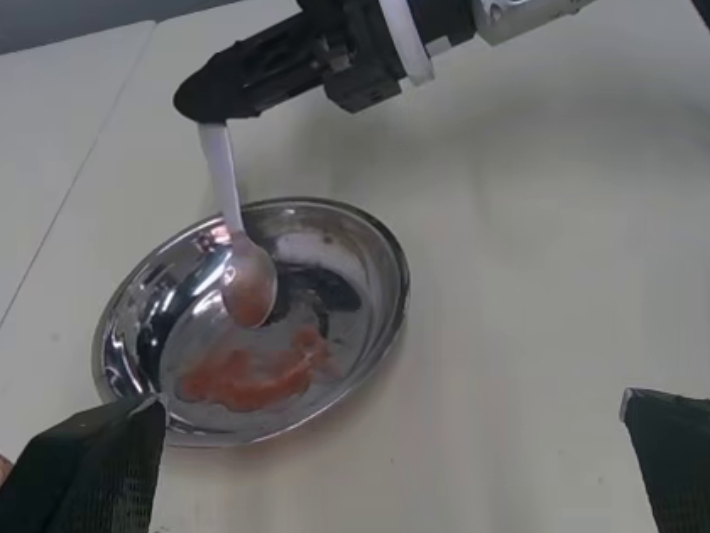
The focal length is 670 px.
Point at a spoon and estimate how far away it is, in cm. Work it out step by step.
Position in the image: (249, 278)
Opposite edges: (227, 127), (255, 325)
Apparent size = √((255 - 227)² + (325 - 127)²) = 200 px
Actual size ≈ 9.7 cm
Depth = focal length × actual size / apparent size = 670 × 9.7 / 200 = 32.5 cm
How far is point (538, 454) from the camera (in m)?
0.23
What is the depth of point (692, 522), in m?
0.08
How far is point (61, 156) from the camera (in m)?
0.47
